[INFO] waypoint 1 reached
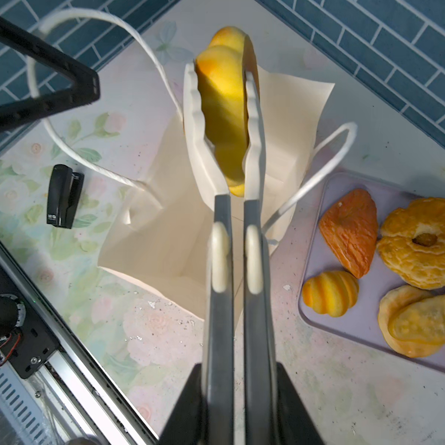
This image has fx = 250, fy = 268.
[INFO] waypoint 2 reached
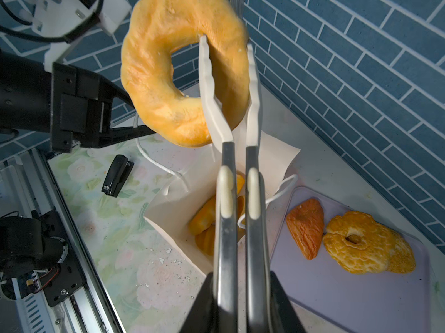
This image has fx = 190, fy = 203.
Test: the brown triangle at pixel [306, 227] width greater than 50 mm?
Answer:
yes
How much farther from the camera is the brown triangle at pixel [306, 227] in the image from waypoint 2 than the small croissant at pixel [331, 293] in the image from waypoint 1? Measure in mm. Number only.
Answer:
70
